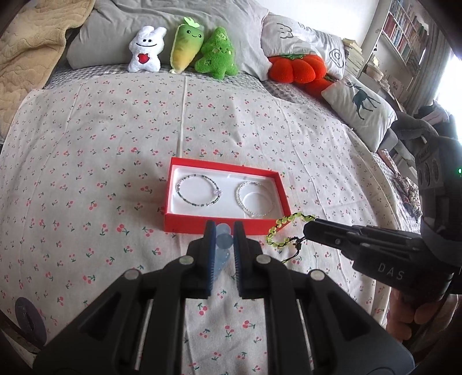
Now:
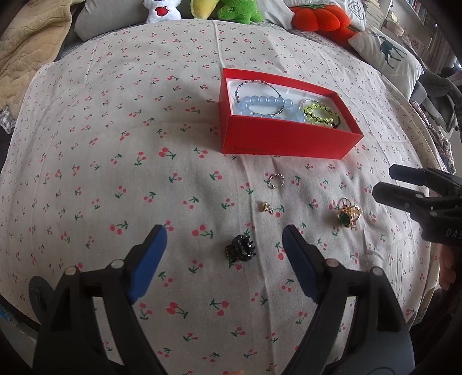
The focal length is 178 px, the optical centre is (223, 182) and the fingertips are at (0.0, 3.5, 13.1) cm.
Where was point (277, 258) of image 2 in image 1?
[198, 313]
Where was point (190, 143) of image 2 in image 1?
[140, 221]
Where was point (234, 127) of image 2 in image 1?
[169, 221]
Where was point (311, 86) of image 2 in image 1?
[253, 169]
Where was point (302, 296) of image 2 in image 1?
[216, 342]
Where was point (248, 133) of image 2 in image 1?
[181, 224]
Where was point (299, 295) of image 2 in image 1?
[214, 341]
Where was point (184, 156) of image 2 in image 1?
[135, 233]
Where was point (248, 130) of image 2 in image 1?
[181, 222]
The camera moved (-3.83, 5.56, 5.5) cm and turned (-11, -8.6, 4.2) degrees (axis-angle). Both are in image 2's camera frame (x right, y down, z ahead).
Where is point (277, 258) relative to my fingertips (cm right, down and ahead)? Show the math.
Same point in image 1: (198, 313)
Lens distortion: too large to triangulate
Depth ≈ 13.8 cm
Right of the camera ≈ 4.7 cm
Down from the camera ≈ 6.5 cm
Offset = (right, down, depth) − fingertips = (4.7, 6.5, 13.8) − (0.0, 3.5, 13.1) = (4.7, 3.0, 0.7) cm
Would the fingertips close on that exact spot? no
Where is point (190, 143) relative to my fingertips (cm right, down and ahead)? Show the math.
Same point in image 1: (140, 221)
Lens distortion: too large to triangulate
Depth ≈ 17.7 cm
Right of the camera ≈ -3.4 cm
Down from the camera ≈ -4.0 cm
Offset = (right, down, depth) − fingertips = (-3.4, -4.0, 17.7) − (0.0, 3.5, 13.1) = (-3.4, -7.5, 4.6) cm
Would the fingertips close on that exact spot? no
